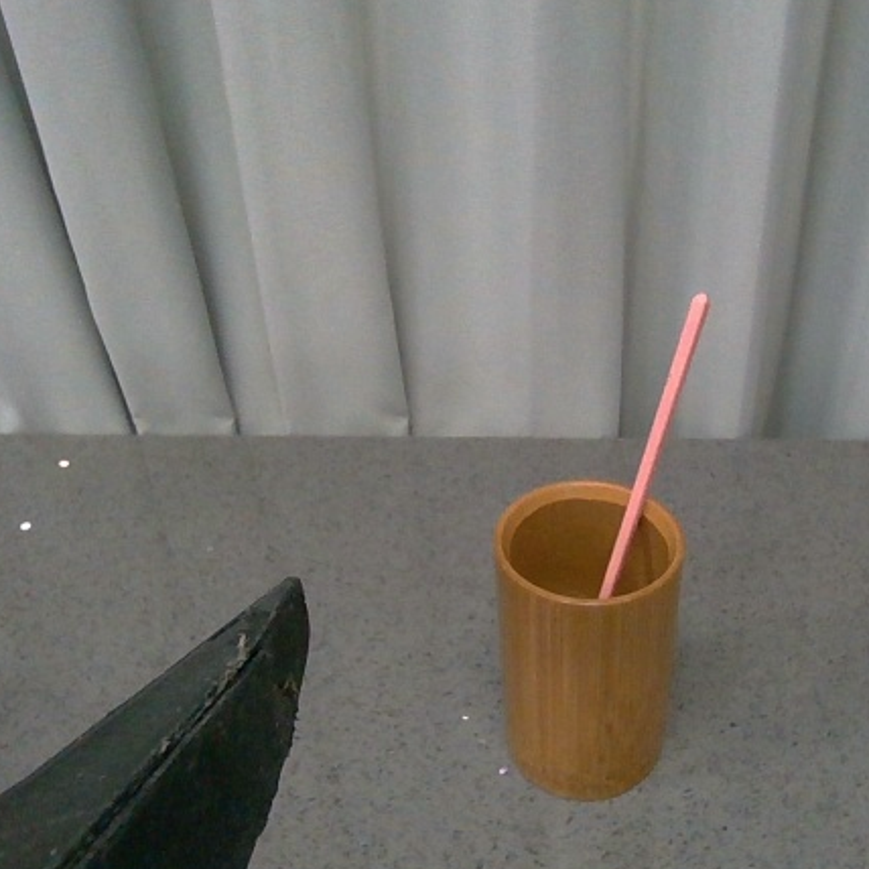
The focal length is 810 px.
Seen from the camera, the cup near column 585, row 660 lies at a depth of 33 cm.
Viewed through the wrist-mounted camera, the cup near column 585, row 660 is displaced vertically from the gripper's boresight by 18 cm down.
